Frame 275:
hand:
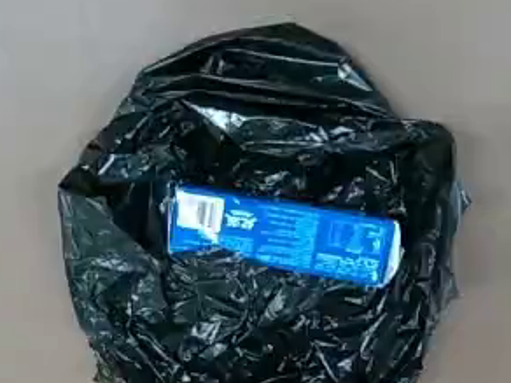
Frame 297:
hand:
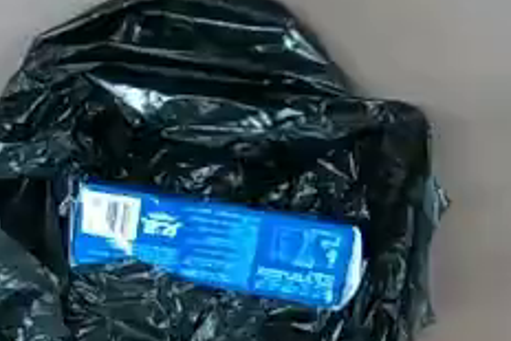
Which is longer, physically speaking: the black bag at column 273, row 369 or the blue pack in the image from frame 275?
black bag
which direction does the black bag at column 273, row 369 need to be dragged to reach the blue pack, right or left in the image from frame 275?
right
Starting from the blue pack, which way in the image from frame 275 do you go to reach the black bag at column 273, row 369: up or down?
down
